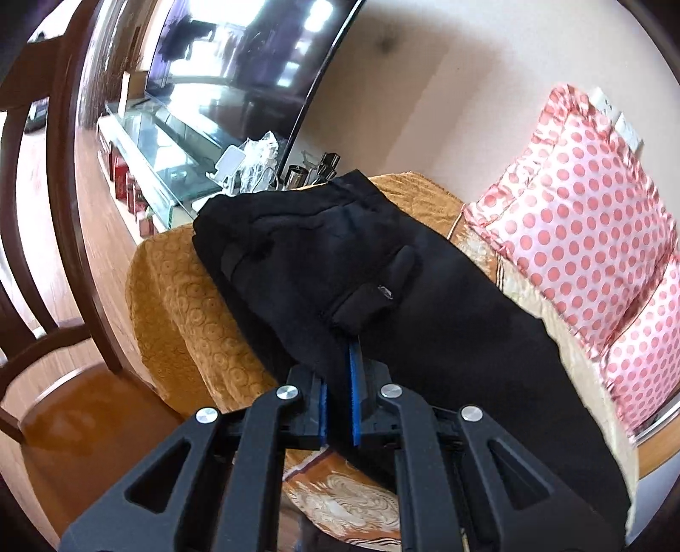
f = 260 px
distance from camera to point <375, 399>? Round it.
3 in
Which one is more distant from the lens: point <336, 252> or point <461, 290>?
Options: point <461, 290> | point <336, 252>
point <461, 290>
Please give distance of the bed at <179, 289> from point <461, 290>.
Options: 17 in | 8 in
8 in
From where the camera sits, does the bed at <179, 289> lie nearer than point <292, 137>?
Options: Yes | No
Yes
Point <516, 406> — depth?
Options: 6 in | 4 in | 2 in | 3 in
6 in
